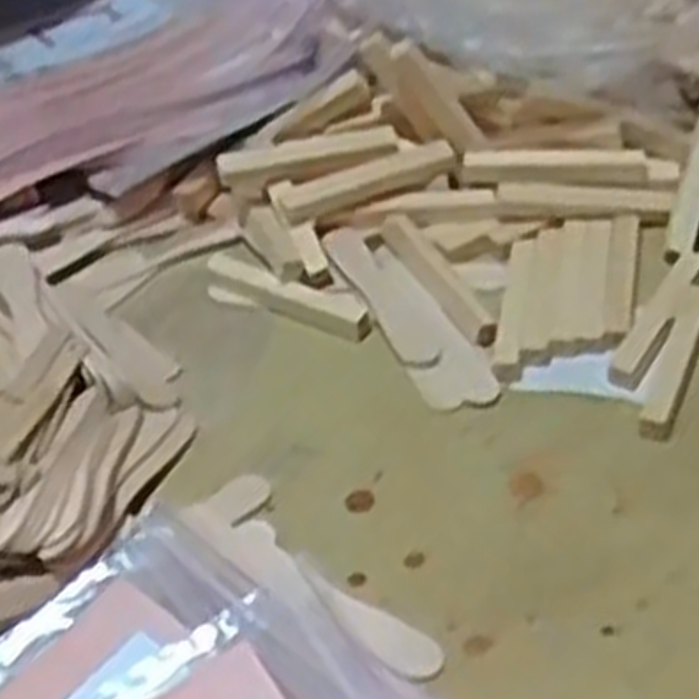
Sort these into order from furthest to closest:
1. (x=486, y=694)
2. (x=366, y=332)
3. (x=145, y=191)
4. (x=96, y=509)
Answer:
(x=145, y=191)
(x=366, y=332)
(x=96, y=509)
(x=486, y=694)

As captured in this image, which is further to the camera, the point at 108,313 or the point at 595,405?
the point at 108,313

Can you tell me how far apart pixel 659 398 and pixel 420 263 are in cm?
12.1

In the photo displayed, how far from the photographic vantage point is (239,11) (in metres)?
0.717

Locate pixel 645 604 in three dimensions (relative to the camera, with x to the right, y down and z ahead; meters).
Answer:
(0.099, 0.085, 0.460)

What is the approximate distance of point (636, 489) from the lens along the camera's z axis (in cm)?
49.1

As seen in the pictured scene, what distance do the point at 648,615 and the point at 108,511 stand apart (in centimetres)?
19.1

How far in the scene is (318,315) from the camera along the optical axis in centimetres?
57.9

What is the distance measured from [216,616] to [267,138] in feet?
0.816

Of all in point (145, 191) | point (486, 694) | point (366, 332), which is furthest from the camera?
point (145, 191)

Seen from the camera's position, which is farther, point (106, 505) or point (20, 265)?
point (20, 265)

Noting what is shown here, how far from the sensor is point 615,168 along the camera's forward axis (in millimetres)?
589

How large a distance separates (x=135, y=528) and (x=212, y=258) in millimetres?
159

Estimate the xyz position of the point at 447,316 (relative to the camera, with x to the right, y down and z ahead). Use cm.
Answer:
(4.0, -1.3, 56.4)

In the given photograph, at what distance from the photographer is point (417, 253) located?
0.587m

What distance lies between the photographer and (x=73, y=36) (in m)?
0.725

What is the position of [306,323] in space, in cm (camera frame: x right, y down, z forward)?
(-1.8, -1.1, 58.2)

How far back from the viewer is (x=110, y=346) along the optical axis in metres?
0.571

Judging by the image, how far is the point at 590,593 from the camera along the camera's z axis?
46.5 cm

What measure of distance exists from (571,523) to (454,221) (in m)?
0.168

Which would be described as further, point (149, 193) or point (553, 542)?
point (149, 193)

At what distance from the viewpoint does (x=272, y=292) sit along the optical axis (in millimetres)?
587

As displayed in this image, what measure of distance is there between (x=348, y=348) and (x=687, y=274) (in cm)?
14.1
